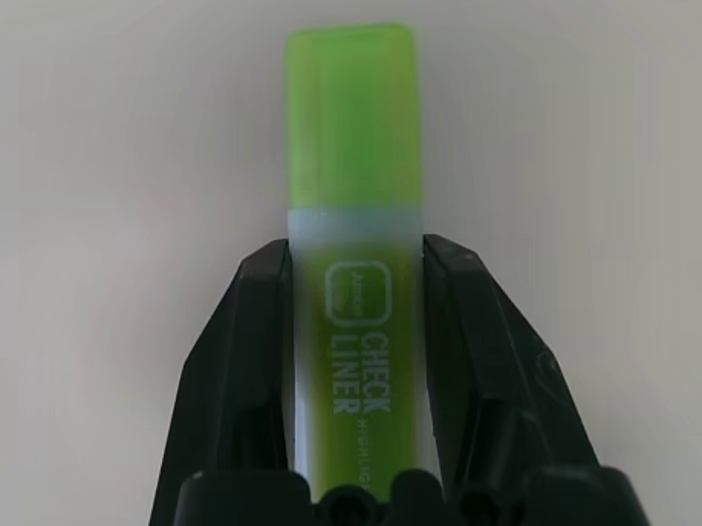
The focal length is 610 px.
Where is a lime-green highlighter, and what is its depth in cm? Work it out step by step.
Position in the image: (354, 116)
Opposite edges: (293, 264), (419, 261)
Span in the image = √((419 - 293)² + (264 - 261)²) = 126 px
True span ≈ 2.3 cm
Depth = focal length · true span / span in the image = 610 · 2.3 / 126 = 11.1 cm
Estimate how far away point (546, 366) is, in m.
0.084
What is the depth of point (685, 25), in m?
0.140
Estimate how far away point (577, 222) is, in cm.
14.1
